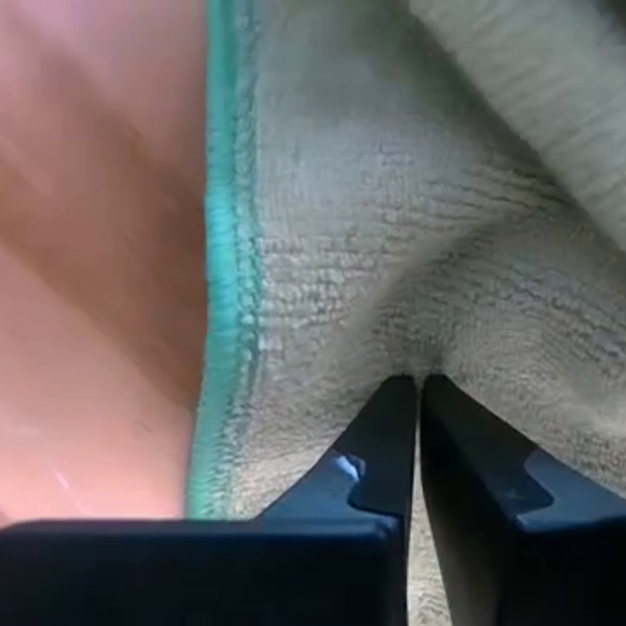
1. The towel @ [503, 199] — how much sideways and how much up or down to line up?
Right by 10 mm, up by 41 mm
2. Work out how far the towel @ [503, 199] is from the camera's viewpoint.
86 mm
